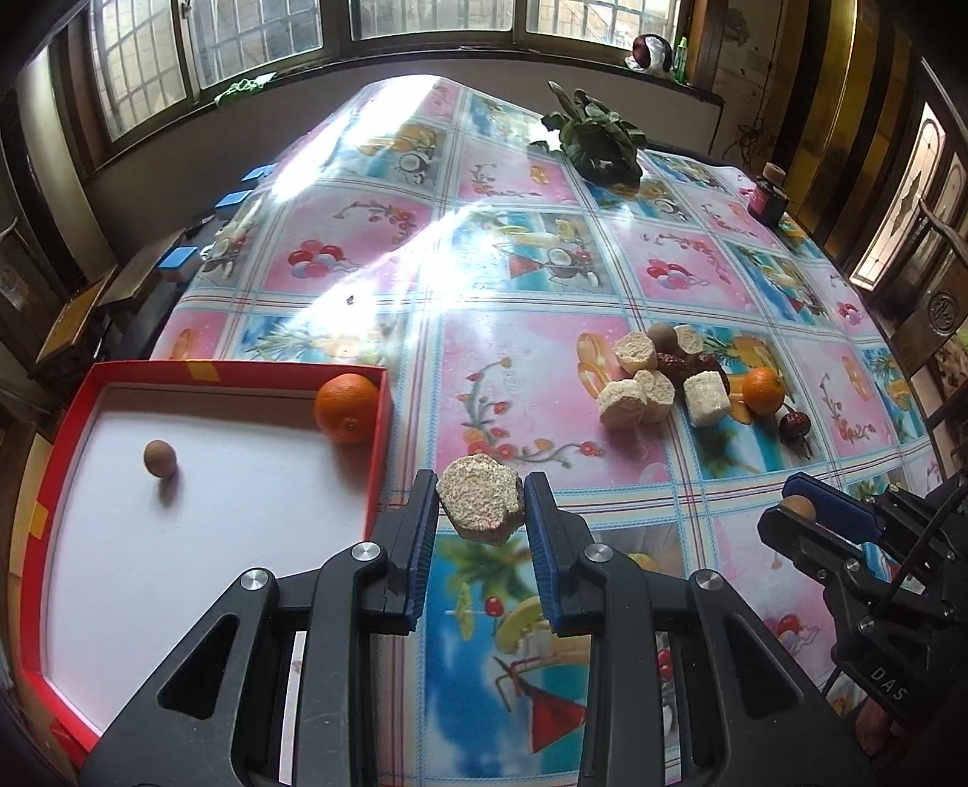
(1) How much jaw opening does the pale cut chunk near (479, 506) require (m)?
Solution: approx. 0.025m
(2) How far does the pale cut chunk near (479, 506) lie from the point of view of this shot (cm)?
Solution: approx. 10.8cm
